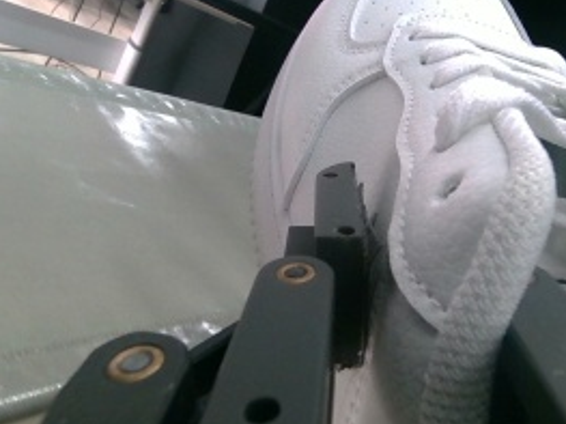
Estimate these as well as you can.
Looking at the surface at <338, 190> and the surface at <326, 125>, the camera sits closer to the surface at <338, 190>.
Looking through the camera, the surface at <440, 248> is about 7.3 centimeters away.
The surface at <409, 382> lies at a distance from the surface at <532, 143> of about 4.5 centimeters.
